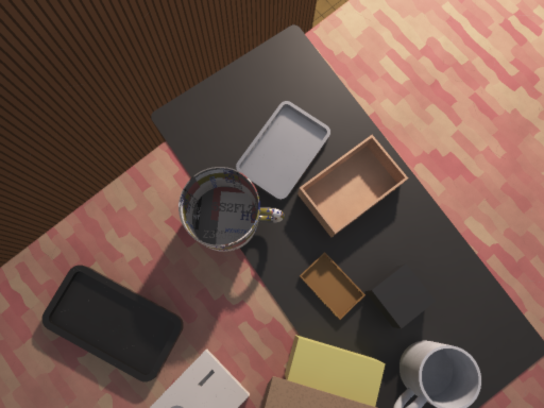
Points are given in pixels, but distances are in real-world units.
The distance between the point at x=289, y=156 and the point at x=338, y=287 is 18.7 cm.
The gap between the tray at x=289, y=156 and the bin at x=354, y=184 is 0.9 cm.
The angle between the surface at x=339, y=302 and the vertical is 90°.
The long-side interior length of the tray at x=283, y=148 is 11.3 cm.
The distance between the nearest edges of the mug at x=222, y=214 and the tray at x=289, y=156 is 1.4 cm.
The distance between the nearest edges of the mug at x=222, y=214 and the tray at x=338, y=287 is 7.0 cm.
